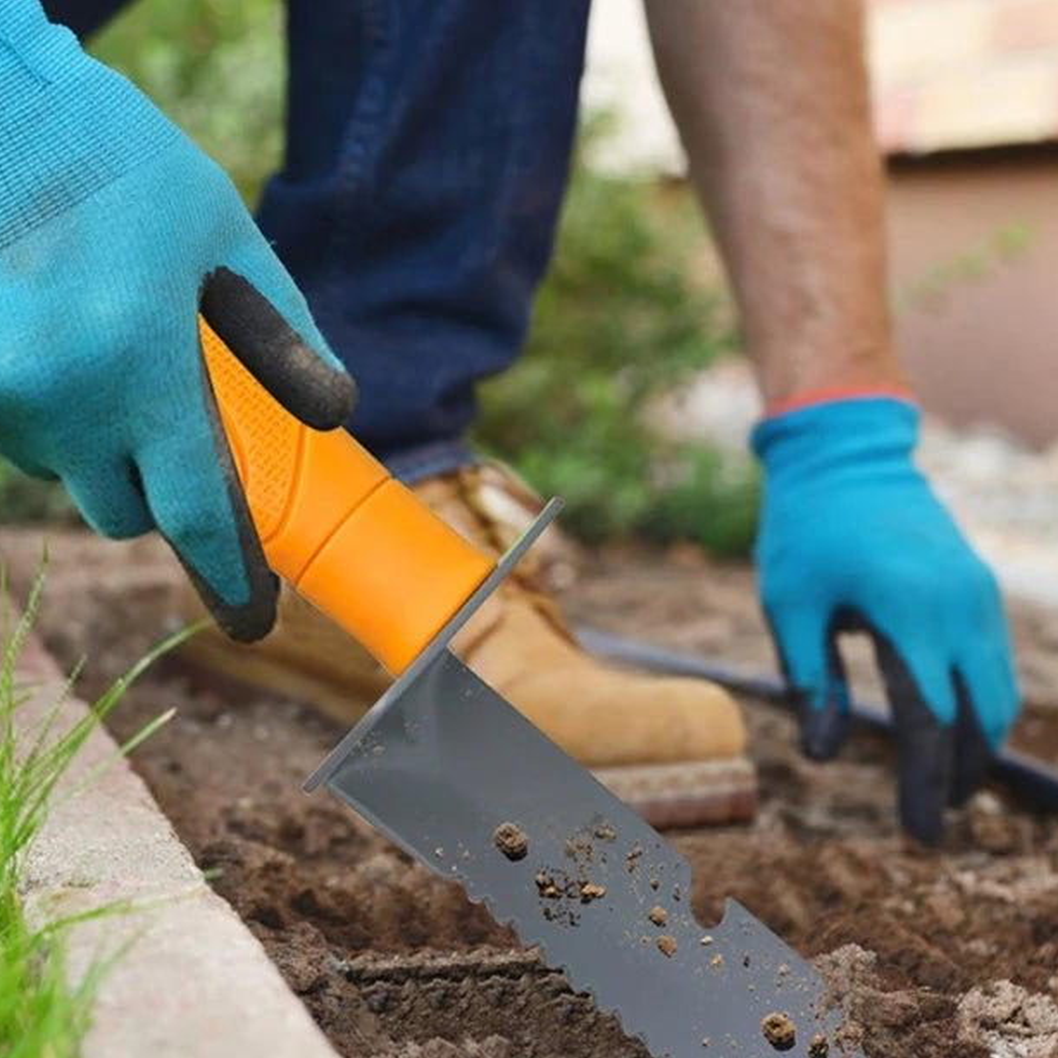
* **the teal gardening glove @ (884, 593) to the textured grip on handle @ (340, 521) depth separation:** 24 centimetres
* **pixel (440, 217) to pixel (707, 1055) depth separation:** 30 centimetres
* **d(the tan work boot @ (526, 665), pixel (440, 217)):** 19 centimetres
* **range to the blue knit glove cuff @ (838, 436):** 115 centimetres
* **distance from the teal gardening glove @ (884, 593) to the blue knit glove cuff @ (838, 436):** 8 centimetres
* **viewer distance to the tan work boot @ (526, 665):** 111 centimetres
* **3D dist the textured grip on handle @ (340, 521) to pixel (707, 1055):** 20 centimetres
* **pixel (822, 16) camera range:** 117 centimetres
